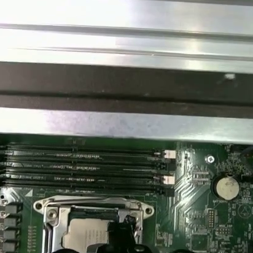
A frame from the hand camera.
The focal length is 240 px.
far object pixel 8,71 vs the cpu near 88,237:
the cpu near 88,237
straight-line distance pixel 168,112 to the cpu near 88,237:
16.8 cm
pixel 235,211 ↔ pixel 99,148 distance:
13.2 cm
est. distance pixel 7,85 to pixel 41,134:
1.5 cm
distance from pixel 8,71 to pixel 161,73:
3.9 cm
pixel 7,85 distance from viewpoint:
5.9 cm
